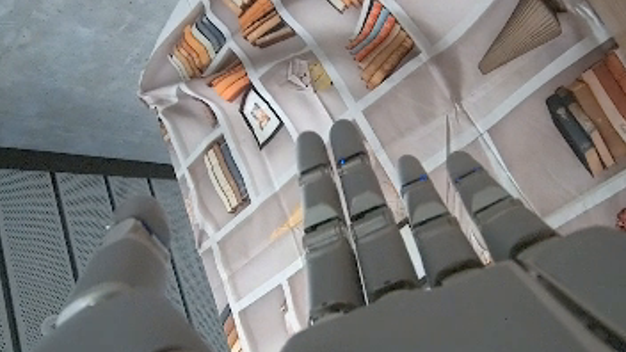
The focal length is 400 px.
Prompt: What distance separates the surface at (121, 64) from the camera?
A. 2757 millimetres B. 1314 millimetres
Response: B.

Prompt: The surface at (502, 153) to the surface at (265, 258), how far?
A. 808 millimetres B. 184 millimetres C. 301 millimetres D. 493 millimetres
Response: D.

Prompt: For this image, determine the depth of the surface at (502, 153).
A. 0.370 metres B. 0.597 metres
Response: B.

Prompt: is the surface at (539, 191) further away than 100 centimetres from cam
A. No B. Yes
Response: A.

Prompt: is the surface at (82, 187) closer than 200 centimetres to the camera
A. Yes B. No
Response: A.

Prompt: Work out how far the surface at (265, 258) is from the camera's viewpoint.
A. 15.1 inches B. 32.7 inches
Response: B.

